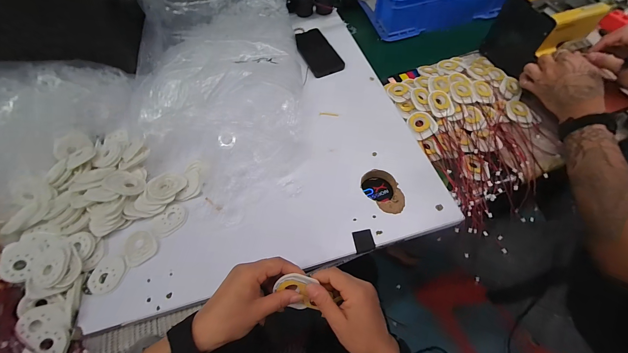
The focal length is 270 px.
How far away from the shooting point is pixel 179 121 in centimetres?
49.5

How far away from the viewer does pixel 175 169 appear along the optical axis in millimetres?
487

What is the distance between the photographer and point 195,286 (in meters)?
0.412

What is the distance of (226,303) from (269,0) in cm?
68.3

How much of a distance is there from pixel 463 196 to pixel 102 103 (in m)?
0.701

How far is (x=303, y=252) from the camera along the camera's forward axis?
506mm

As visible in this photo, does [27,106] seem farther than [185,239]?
Yes

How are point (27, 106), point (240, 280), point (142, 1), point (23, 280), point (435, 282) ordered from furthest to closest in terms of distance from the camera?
point (435, 282) → point (142, 1) → point (27, 106) → point (23, 280) → point (240, 280)

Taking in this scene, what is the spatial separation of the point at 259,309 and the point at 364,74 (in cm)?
52.3

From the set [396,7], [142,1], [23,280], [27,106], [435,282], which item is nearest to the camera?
[23,280]

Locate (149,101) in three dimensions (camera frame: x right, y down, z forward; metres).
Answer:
(-0.319, -0.145, 0.521)

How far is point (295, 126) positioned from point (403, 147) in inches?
8.39

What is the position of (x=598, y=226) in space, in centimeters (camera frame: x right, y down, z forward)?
(40.3, 7.1, 38.0)

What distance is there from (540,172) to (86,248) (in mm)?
797

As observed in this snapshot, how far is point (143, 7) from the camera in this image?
555 millimetres

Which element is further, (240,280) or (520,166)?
(520,166)

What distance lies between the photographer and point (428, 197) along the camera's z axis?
0.463m

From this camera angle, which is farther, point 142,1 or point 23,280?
point 142,1

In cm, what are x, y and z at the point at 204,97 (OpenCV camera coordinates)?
(-20.1, -14.5, 49.2)

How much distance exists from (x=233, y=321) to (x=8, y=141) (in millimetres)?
602

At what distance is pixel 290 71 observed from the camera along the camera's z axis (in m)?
0.554

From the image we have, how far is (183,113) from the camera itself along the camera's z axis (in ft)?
1.627

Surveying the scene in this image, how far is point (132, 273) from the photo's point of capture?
41.9 centimetres
